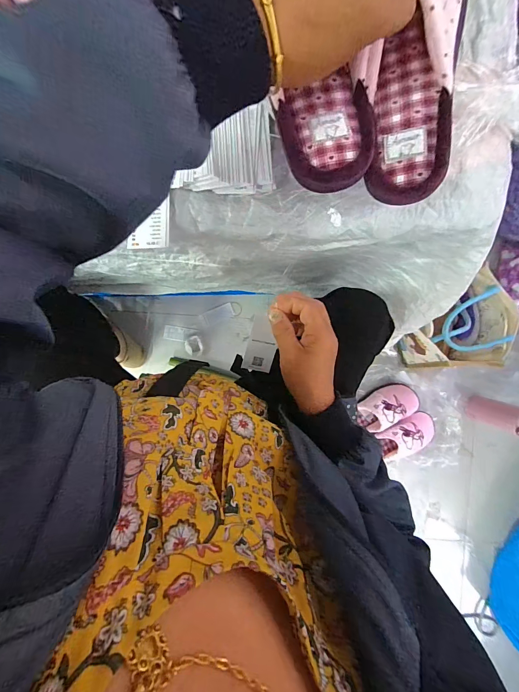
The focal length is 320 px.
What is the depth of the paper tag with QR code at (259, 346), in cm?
49.0
